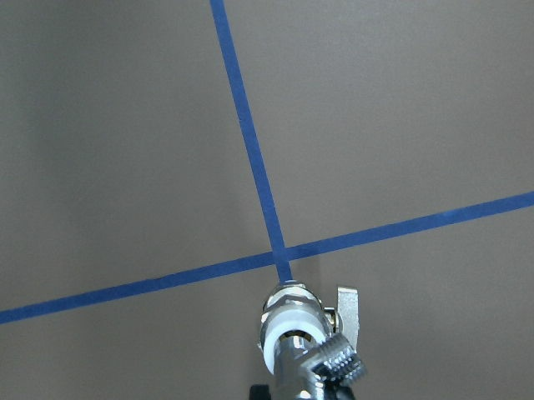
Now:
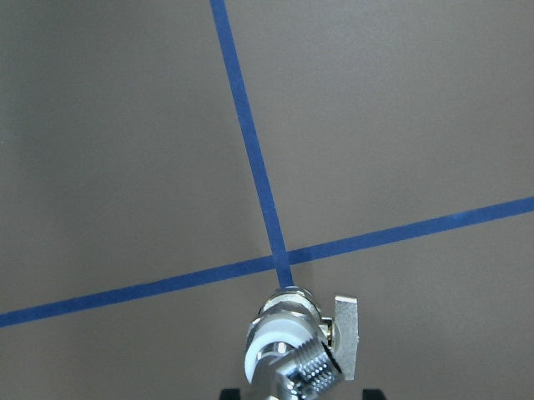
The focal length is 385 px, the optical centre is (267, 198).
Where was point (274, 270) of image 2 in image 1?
[273, 265]
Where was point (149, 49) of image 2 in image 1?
[155, 58]
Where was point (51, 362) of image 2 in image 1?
[65, 353]
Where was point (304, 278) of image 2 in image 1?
[302, 273]
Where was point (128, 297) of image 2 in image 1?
[137, 292]
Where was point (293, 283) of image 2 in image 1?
[292, 278]
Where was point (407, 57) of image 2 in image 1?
[399, 64]
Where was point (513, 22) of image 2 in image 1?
[499, 29]
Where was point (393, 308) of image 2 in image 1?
[387, 301]
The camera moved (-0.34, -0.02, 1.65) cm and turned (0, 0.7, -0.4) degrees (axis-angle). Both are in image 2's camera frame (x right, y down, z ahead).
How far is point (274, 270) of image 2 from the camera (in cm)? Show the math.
Same point in image 1: (273, 265)
Lens distortion: small
Corrected for the turn = (273, 265) rotated by (0, -0.7, 0.4) degrees = (268, 265)
Parallax in x = 268 - 274 = -6 px, too small to triangulate
Depth by eye ≈ 27.4 cm
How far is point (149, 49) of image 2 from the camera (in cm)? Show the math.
Same point in image 1: (155, 58)
Lens distortion: small
Corrected for the turn = (155, 58) rotated by (0, -0.7, 0.4) degrees = (151, 57)
Parallax in y = 57 - 49 = 8 px, too small to triangulate
Depth by eye ≈ 27.9 cm
